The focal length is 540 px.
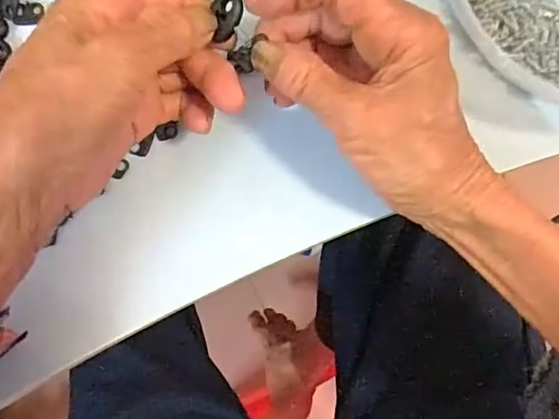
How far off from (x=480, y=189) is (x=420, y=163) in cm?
3.1

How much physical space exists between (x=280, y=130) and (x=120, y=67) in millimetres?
113

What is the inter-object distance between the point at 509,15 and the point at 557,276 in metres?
0.144

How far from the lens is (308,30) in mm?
253

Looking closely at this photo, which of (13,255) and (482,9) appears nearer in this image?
(13,255)

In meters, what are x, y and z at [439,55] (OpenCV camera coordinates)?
(0.069, -0.066, 0.232)

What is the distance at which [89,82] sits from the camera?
187 millimetres

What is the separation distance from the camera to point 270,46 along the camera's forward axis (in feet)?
0.777

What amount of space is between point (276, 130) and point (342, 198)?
5.2 centimetres

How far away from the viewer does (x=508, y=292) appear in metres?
0.255

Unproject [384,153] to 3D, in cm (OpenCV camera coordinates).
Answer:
(4.5, -2.4, 22.9)

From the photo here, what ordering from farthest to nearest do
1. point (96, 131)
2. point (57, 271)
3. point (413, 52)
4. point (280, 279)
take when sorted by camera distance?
point (280, 279), point (57, 271), point (413, 52), point (96, 131)

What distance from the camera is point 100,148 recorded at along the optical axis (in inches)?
7.93

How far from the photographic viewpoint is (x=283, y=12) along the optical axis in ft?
0.781

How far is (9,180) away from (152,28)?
0.255ft

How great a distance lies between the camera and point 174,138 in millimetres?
297

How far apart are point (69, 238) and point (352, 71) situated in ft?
0.563

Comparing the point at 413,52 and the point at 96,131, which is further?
the point at 413,52

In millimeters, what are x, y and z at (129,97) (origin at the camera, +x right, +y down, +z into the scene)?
(-56, -42, 200)

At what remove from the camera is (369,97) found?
0.230 m

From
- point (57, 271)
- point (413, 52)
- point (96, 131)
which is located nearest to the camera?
point (96, 131)

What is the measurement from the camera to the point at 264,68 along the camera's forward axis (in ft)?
0.791
